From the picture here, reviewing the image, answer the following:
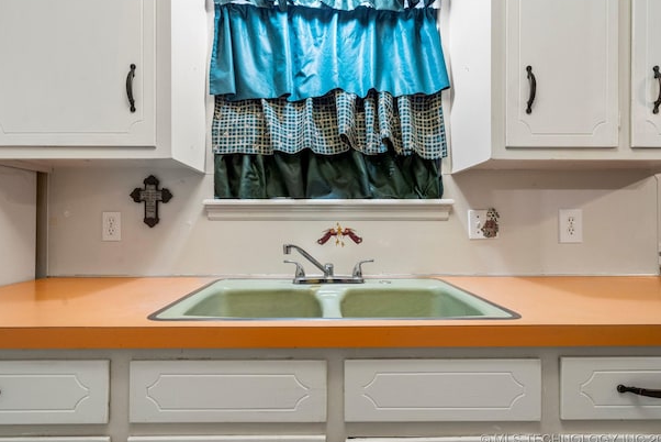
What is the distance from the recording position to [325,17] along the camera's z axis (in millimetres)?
1454

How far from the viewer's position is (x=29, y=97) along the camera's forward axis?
1086 mm

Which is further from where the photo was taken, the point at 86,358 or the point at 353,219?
the point at 353,219

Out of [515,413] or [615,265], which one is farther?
[615,265]

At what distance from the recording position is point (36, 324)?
780 millimetres

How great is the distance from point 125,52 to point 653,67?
1613 mm

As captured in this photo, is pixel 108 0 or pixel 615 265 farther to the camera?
pixel 615 265

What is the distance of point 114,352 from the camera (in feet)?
2.61

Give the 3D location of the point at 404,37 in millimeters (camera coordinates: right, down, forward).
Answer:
(293, -722, 1448)

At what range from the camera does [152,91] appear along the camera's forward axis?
1102 millimetres

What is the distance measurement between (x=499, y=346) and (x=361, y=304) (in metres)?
0.57

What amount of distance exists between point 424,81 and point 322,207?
0.63 metres

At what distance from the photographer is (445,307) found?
4.14ft

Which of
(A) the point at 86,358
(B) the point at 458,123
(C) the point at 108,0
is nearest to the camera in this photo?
(A) the point at 86,358

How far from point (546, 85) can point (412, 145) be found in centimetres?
47

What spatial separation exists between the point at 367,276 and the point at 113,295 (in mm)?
866

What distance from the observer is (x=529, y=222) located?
1.46 m

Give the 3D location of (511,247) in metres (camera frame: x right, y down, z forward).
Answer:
(0.72, 0.11, 1.46)

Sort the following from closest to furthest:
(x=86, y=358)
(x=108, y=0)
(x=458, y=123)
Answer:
(x=86, y=358) < (x=108, y=0) < (x=458, y=123)

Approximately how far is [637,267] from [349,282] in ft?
3.78

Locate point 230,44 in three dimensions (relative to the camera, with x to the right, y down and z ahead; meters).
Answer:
(-0.39, -0.68, 1.41)

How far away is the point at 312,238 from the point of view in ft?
4.74

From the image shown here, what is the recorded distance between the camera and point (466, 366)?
31.7 inches
